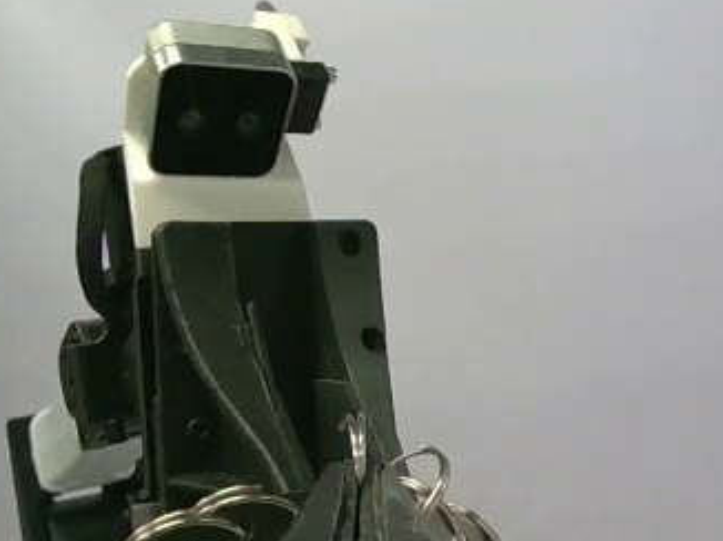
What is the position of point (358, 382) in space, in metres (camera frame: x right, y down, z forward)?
(-0.001, 0.032, 0.245)

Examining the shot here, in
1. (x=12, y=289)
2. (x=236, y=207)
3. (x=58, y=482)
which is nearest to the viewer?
(x=236, y=207)

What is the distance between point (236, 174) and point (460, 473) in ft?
1.916

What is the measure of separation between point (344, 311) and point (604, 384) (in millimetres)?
613

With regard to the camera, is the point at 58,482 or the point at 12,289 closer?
the point at 58,482

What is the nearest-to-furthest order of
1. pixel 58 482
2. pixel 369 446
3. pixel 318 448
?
1. pixel 369 446
2. pixel 318 448
3. pixel 58 482

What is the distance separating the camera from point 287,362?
26.6cm

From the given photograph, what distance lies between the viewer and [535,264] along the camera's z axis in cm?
81.8

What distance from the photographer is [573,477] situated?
31.97 inches

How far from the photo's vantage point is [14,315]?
0.795 metres

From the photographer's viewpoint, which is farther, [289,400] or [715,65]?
[715,65]

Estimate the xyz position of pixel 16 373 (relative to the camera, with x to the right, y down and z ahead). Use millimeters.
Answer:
(-317, 95, 792)

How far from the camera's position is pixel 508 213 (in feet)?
2.685

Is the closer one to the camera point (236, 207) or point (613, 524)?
point (236, 207)

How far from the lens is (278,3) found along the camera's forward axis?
818 mm

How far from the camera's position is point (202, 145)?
10.84 inches

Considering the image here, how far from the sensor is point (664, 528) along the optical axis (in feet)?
2.667

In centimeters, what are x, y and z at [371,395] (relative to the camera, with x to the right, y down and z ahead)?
(0.3, 3.6, 24.4)

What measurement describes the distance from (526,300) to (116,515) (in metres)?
0.422

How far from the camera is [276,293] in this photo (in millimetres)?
270

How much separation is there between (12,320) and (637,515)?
0.616m

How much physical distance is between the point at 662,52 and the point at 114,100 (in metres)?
0.504

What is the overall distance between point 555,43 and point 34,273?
20.54 inches
